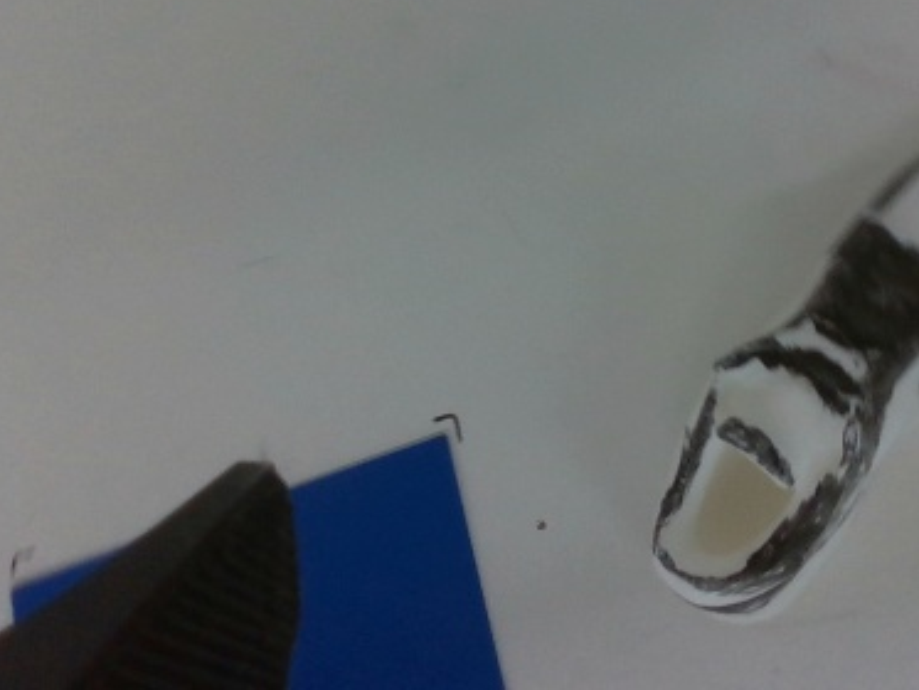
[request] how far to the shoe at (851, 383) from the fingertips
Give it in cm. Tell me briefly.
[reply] 18.7cm away.
